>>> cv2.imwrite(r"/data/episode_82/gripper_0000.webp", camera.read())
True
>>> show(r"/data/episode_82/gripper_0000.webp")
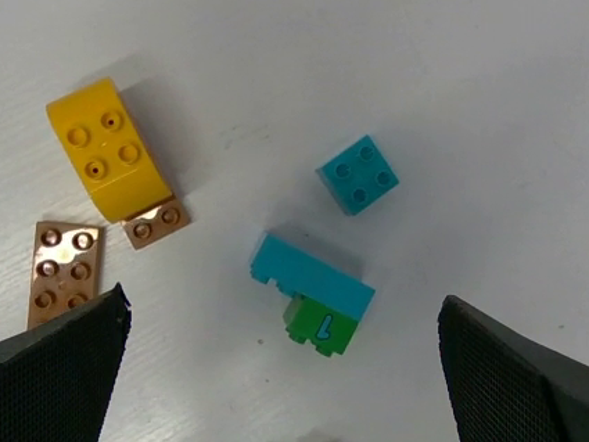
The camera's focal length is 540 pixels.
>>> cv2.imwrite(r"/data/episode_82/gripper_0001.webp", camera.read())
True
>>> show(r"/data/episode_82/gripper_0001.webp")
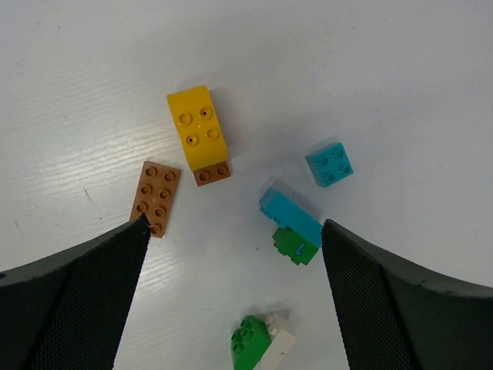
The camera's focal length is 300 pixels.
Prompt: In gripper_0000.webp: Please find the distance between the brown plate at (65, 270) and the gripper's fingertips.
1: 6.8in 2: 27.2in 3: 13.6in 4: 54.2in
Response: 1

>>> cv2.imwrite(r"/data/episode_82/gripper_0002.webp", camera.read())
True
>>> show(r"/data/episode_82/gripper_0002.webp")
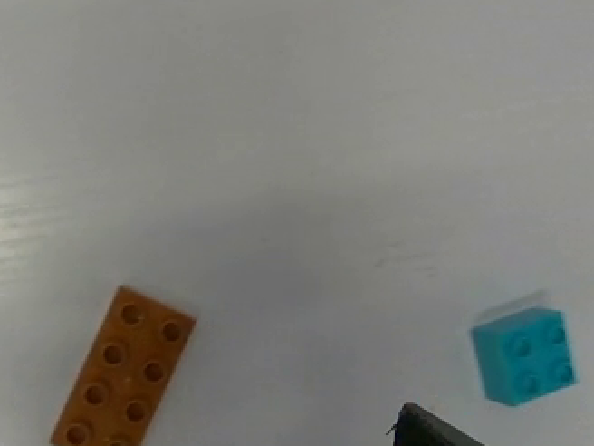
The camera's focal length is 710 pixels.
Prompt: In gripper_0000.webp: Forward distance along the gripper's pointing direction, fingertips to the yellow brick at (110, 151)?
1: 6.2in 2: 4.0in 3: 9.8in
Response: 2

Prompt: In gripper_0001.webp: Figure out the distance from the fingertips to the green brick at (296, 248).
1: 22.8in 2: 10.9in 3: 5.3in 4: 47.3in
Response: 3

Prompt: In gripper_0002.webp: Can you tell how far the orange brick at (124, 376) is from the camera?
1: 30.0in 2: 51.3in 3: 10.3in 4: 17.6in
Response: 3

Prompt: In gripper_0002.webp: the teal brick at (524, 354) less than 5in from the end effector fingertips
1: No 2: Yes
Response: 1

